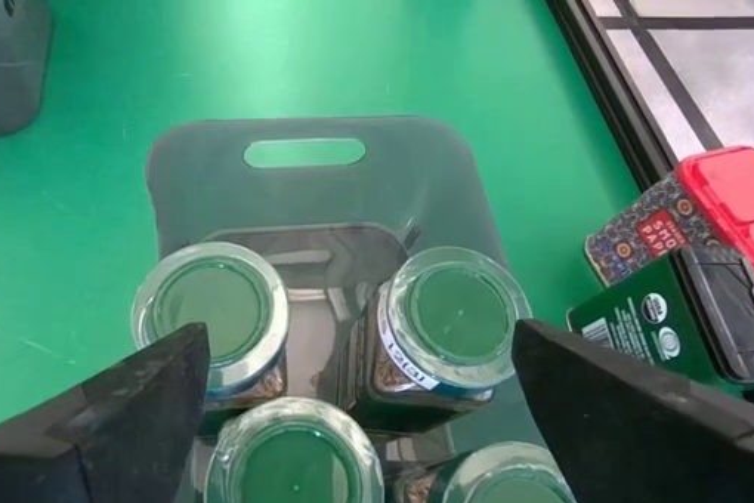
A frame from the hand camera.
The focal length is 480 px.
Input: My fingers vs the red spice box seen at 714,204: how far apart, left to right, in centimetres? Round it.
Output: 17 right
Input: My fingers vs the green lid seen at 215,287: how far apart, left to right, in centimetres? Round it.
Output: 4 left
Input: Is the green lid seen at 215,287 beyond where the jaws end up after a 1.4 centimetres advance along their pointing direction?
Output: Yes
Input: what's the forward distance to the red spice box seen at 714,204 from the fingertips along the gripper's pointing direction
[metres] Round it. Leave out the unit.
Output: 0.11
